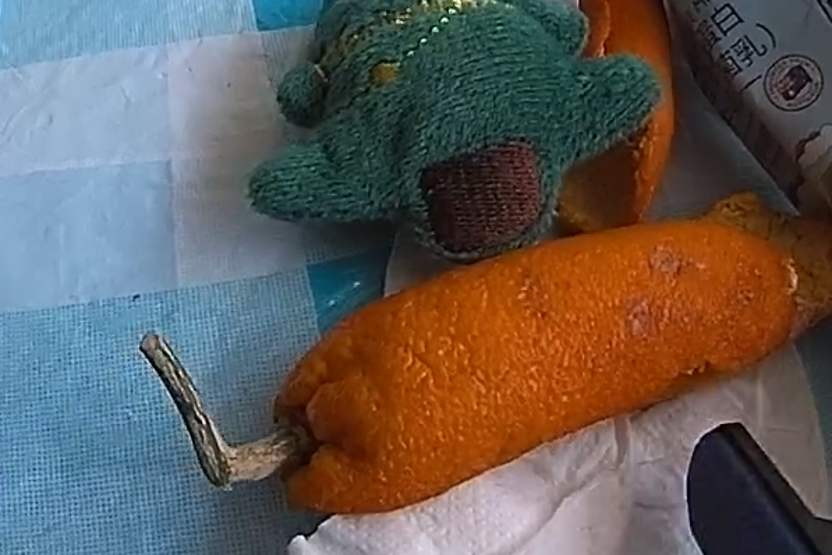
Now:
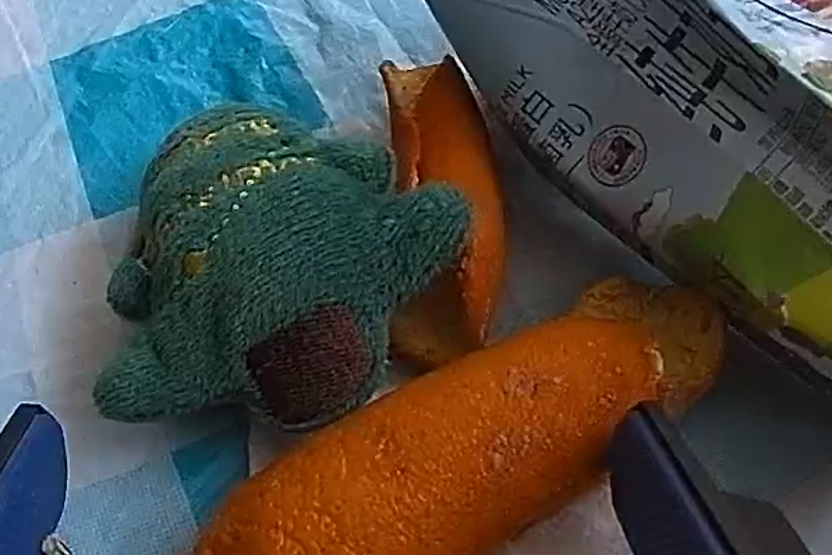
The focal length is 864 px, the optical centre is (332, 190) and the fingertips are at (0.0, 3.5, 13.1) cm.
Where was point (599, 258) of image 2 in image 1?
[739, 179]
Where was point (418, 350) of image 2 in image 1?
[571, 216]
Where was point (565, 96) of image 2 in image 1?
[754, 16]
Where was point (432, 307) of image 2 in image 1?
[592, 179]
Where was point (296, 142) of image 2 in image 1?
out of view
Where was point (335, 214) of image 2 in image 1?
[535, 56]
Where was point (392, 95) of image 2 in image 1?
out of view
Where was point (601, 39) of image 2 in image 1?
out of view
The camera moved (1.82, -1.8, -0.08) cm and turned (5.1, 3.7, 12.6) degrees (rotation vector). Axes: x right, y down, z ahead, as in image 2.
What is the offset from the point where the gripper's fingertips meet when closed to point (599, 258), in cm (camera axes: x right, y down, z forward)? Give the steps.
Match in image 1: (739, 179)
Lens distortion: too large to triangulate
Depth ≈ 15.9 cm
Right of the camera ≈ 5.1 cm
Down from the camera ≈ 1.3 cm
Offset = (right, down, depth) - fingertips = (5.1, 1.3, 15.9) - (0.0, 3.5, 13.1) = (5.1, -2.2, 2.8) cm
Would the fingertips close on that exact spot? no
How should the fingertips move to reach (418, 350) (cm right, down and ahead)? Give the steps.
Match in image 1: (571, 216)
Lens distortion: small
With the camera's turn undone = (571, 216) rotated by (-5.1, -3.7, -12.6) degrees = (521, 246)
Shift in y = 246 - 350 = -104 px
Pixels from centre = 246 - 190 = 56 px
Depth = (focal length * move down - pixels from centre * move ahead) / shift = (864 * (-1.8) - 56 * (-0.08)) / (-104) = (-1555.2 - (-4.48)) / (-104) = -1550.72 / (-104) = 14.9 cm
Right of the camera = (x - centre x) * depth / focal length = (418 - 332) * 14.9 / 864 = 1.5 cm
Down from the camera = (y - centre y) * depth / focal length = (350 - 190) * 14.9 / 864 = 2.8 cm
Offset = (right, down, depth) - fingertips = (1.5, 2.8, 14.9) - (0.0, 3.5, 13.1) = (1.5, -0.7, 1.8) cm
Would the fingertips close on that exact spot? no
